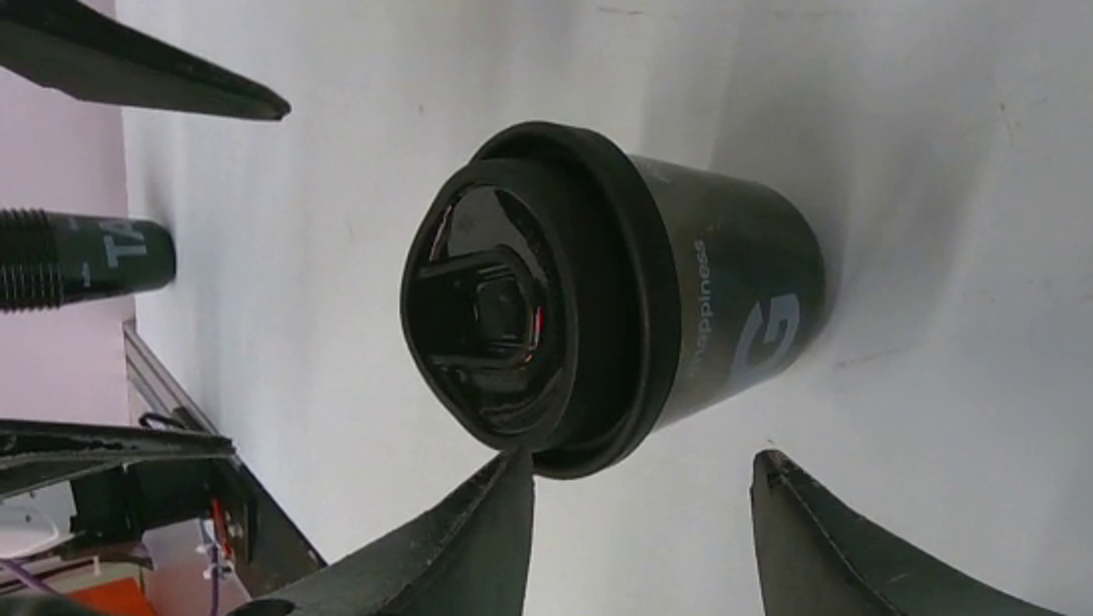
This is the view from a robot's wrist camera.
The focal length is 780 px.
[request] Edge to edge, how wide is the dark cup @ <596, 291>?
[reply] 11.0 cm.
[request] Could you estimate how far the dark cup @ <596, 291> is from the camera?
[reply] 17.5 cm.
